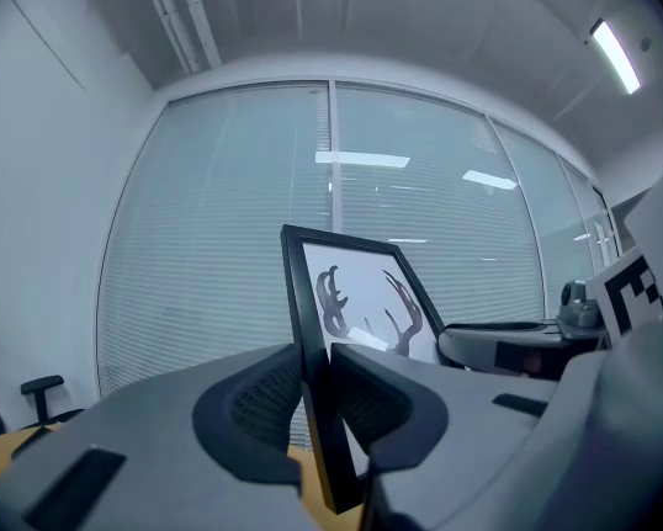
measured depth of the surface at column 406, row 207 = 28.7 inches
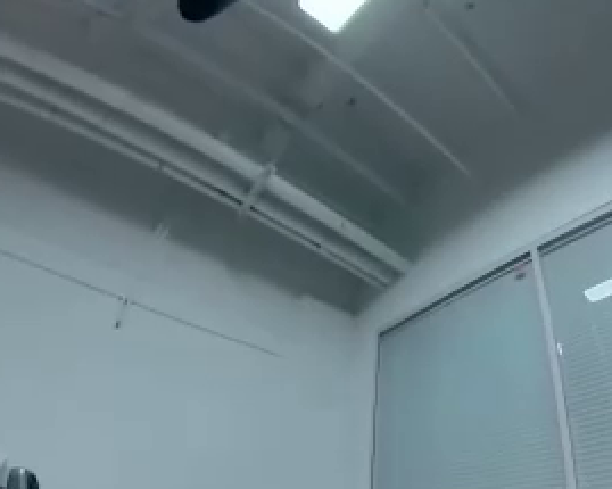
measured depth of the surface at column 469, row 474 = 42.8 inches
